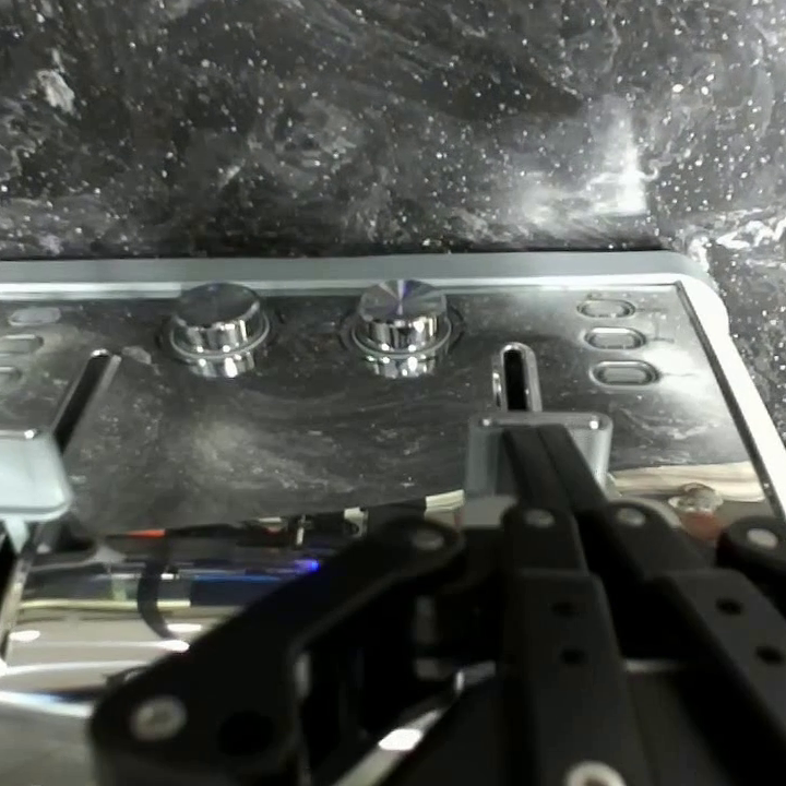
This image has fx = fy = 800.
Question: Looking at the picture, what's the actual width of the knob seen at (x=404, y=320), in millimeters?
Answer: 26 millimeters

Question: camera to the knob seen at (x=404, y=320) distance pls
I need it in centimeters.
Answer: 22.9 centimeters

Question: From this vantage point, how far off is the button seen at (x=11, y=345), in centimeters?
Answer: 24.2 centimeters

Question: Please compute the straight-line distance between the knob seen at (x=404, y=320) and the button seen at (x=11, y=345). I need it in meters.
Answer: 0.120 meters

